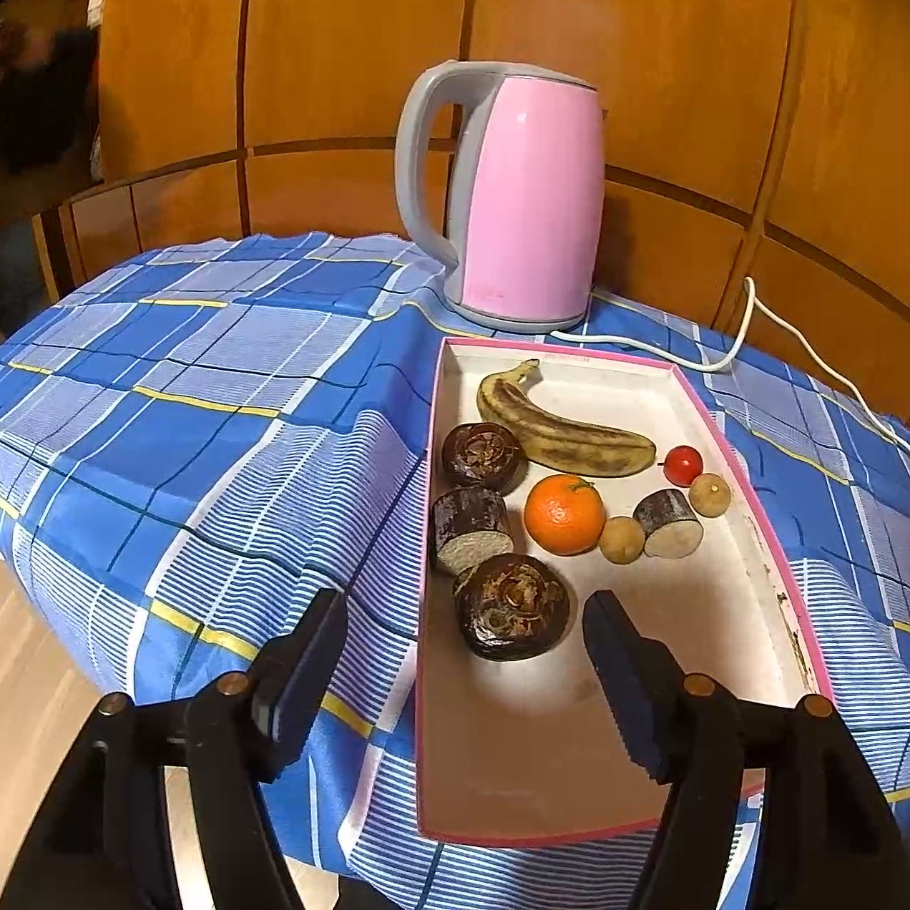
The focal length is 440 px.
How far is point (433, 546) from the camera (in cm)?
18.9
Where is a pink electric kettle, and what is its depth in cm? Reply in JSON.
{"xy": [516, 194], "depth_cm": 29.2}
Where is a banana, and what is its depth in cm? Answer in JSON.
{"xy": [559, 431], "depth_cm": 24.1}
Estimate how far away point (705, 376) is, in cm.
37.2
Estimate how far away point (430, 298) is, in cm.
38.9
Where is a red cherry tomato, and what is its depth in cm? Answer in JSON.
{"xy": [684, 464], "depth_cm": 24.4}
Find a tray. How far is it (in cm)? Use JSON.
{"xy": [717, 600], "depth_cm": 20.0}
